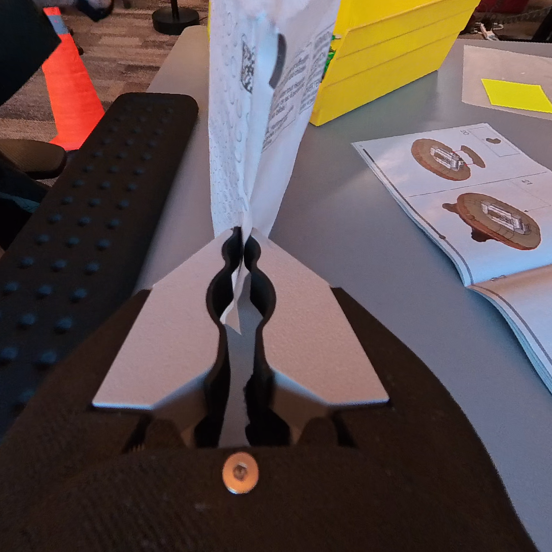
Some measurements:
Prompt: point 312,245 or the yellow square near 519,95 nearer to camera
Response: Point 312,245

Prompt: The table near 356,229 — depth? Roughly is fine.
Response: 28 cm

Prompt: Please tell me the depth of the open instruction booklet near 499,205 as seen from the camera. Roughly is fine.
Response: 30 cm

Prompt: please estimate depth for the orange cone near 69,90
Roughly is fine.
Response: 114 cm

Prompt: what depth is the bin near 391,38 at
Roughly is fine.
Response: 33 cm

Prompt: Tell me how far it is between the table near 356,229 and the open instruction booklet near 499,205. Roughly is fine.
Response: 14 cm

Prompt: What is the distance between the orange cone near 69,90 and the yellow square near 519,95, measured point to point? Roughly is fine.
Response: 146 cm

